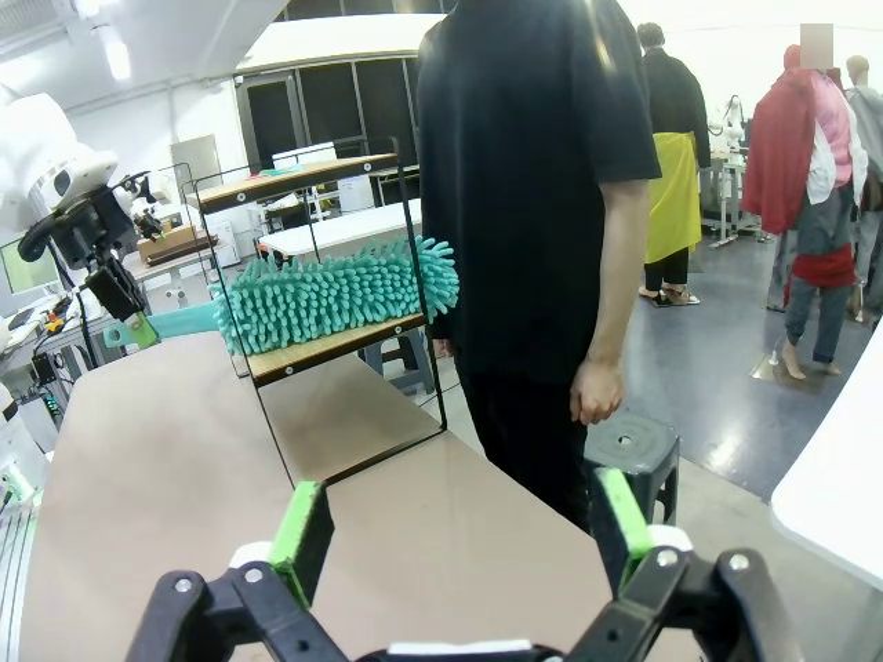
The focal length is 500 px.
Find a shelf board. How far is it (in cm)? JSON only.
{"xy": [271, 366], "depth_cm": 49.5}
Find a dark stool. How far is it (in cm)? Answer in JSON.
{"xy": [632, 444], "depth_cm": 116.3}
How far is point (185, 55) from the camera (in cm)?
383.2
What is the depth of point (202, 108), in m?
5.08
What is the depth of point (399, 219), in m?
2.17
